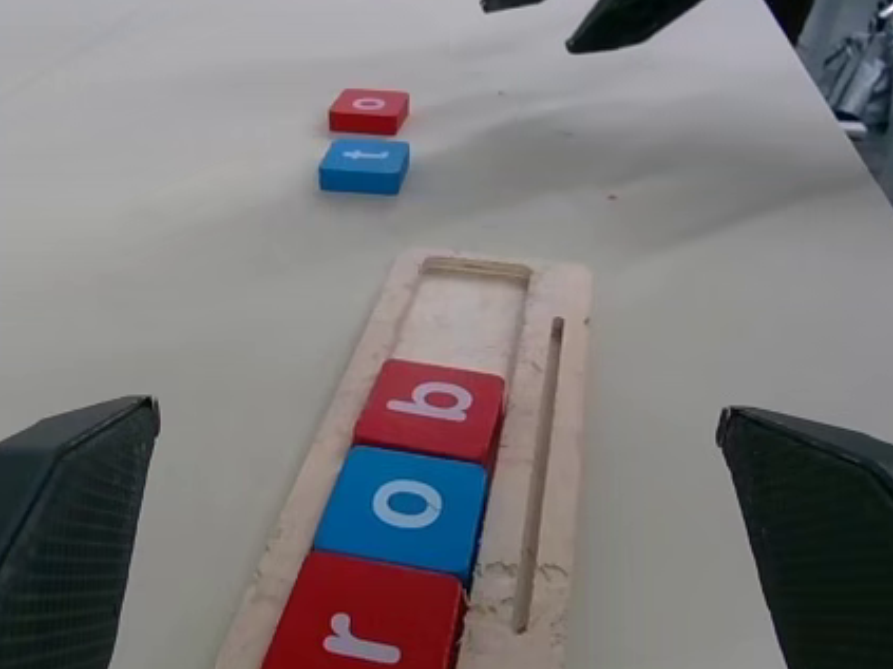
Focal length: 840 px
Query: Which one is farther, camera-wise: the blue tile at pixel [404, 507] or the wooden tray at pixel [505, 317]?
Result: Looks like the wooden tray.
Query: What's the grasp width for the blue tile at pixel [404, 507]?
Result: The blue tile at pixel [404, 507]: about 3.3 centimetres.
Query: the depth at the red tile at pixel [362, 655]?
Result: Roughly 15.3 centimetres from the viewpoint.
